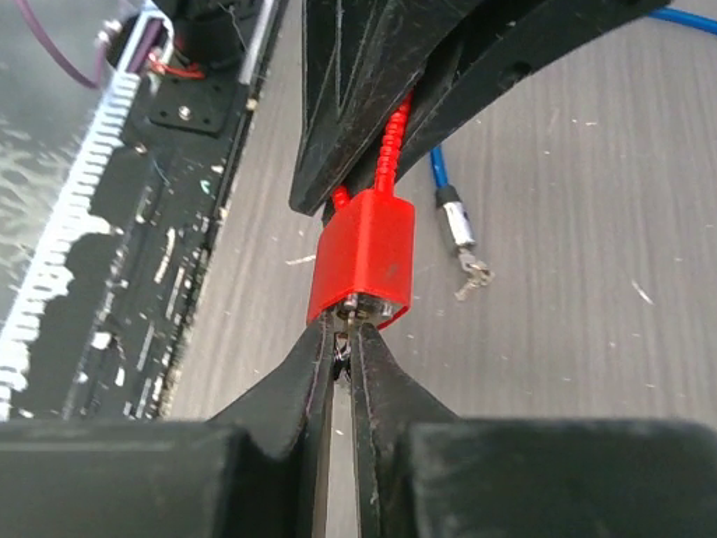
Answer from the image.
Figure out the depth difference between the surface at <67, 27> and the closer surface at <176, 400>
[A] 3.9 centimeters [B] 13.4 centimeters [C] 7.3 centimeters [D] 24.8 centimeters
B
Tell me how far it is between the surface at <357, 267> and the surface at <67, 27>.
[A] 81.4 centimeters [B] 37.9 centimeters [C] 55.6 centimeters [D] 25.9 centimeters
C
What's the camera depth reading for the surface at <357, 267>?
[A] 13.4 centimeters [B] 7.6 centimeters
A
how far away is the surface at <16, 55> from the camera in this shot
[A] 106.2 centimeters [B] 445.6 centimeters [C] 217.6 centimeters [D] 51.9 centimeters
D
Need depth of the surface at <330, 154> from the camera.
[A] 5.6 centimeters [B] 9.7 centimeters [C] 3.2 centimeters [D] 16.9 centimeters
D
Please determine how far apart the surface at <638, 190> and the surface at <330, 154> are.
[A] 17.0 centimeters [B] 76.4 centimeters [C] 46.3 centimeters [D] 28.0 centimeters
C
Identify the one closer to the camera: the surface at <638, 190> or the surface at <392, 113>.
[A] the surface at <638, 190> [B] the surface at <392, 113>
B
